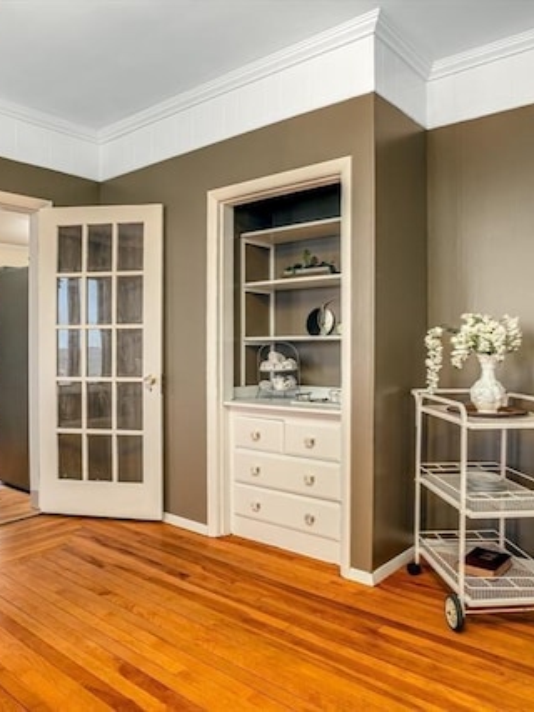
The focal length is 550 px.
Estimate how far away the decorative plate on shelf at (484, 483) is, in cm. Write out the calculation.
Edges: (466, 482), (505, 482)
Physical size ≈ 18.4 cm
Apparent size = 505 − 466 = 39 px
Distance = focal length × physical size / apparent size = 550 × 18.4 / 39 = 259.5 cm
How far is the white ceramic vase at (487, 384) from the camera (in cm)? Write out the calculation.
Edges: (488, 354), (488, 414)
Physical size ≈ 27.3 cm
Apparent size = 414 − 354 = 60 px
Distance = focal length × physical size / apparent size = 550 × 27.3 / 60 = 250.2 cm
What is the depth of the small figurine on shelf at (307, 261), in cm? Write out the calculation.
Edges: (282, 273), (338, 269)
Physical size ≈ 35.0 cm
Apparent size = √((338 − 282)² + (273 − 269)²) = 56 px
Distance = focal length × physical size / apparent size = 550 × 35.0 / 56 = 343.8 cm
